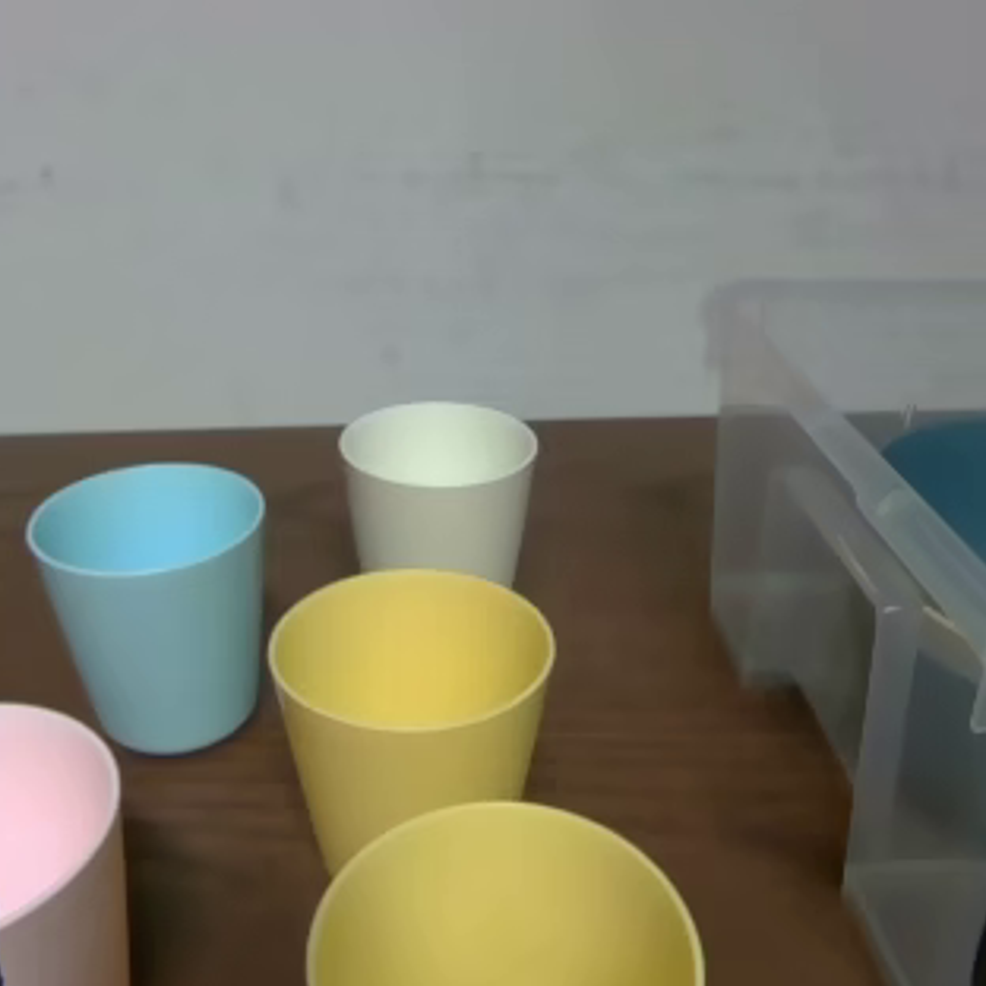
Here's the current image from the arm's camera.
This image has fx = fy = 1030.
1. From this photo, how wide is the light blue cup at (150, 535)? In centimeters, please. A rough figure will do. Write numbers in words.
Seven centimetres.
2. Need to know how long the light blue cup at (150, 535) is before moving on. In centimeters, please. A rough figure will do. Write numbers in words.
Ten centimetres.
3. i need the depth for the light blue cup at (150, 535)
In centimeters, please. A rough figure will do. Write numbers in words.
Thirty-six centimetres.
